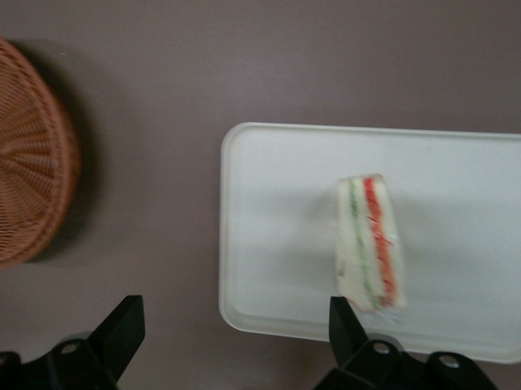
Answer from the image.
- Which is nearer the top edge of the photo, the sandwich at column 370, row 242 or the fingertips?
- The sandwich at column 370, row 242
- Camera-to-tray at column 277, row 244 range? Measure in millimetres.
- 392 mm
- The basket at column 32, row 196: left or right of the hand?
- Left
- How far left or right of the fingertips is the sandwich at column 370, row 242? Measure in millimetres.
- Right: 128 mm
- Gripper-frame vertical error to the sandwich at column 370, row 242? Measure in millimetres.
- Down: 22 mm
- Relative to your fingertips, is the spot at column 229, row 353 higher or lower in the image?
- Lower
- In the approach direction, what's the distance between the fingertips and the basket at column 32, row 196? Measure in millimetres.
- 254 mm
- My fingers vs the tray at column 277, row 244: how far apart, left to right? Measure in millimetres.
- Right: 31 mm
